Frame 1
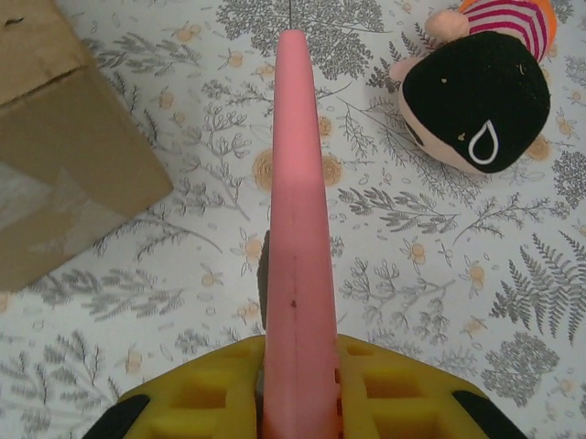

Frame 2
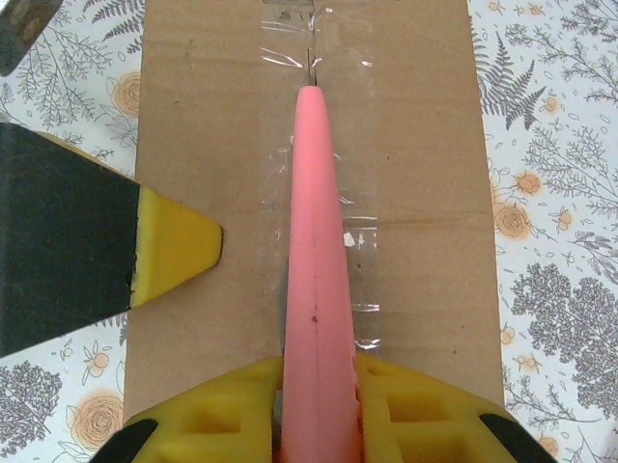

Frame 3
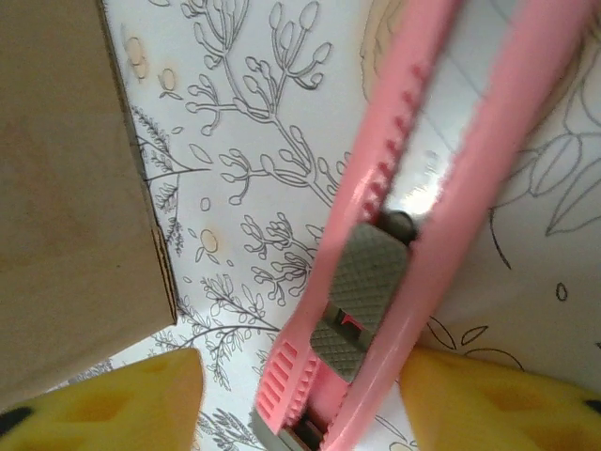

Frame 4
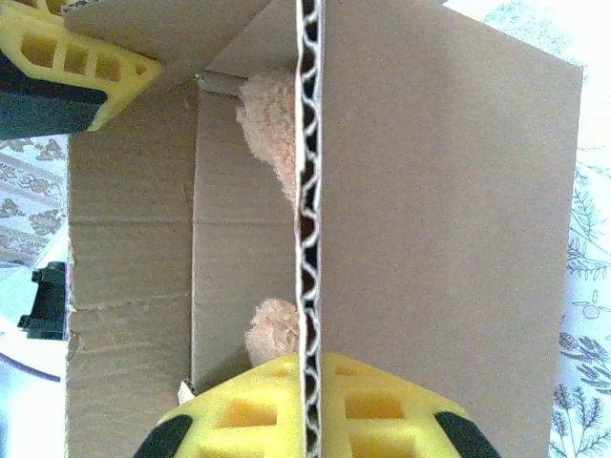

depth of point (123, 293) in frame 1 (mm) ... 259
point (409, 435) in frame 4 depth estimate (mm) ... 60
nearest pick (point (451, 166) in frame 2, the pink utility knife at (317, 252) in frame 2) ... pink utility knife at (317, 252) in frame 2
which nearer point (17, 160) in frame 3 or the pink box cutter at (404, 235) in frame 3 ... pink box cutter at (404, 235) in frame 3
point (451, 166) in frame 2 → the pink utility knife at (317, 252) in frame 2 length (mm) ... 94
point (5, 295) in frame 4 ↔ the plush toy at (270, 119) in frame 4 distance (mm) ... 368
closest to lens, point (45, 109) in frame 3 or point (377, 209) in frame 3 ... point (377, 209) in frame 3
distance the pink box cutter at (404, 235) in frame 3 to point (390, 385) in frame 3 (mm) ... 36
